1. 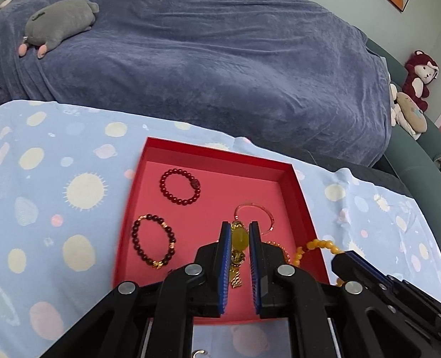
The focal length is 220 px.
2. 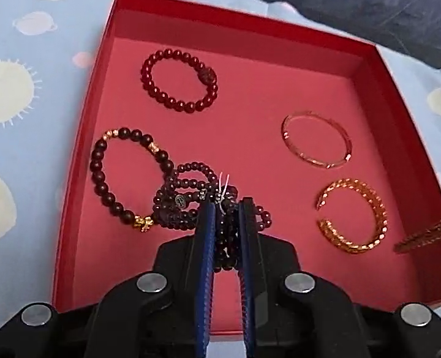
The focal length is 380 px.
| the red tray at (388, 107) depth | 0.300 m |
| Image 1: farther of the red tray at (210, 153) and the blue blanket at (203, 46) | the blue blanket |
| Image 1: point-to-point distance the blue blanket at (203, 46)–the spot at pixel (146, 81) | 0.400 m |
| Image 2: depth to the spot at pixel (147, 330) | 0.076 m |
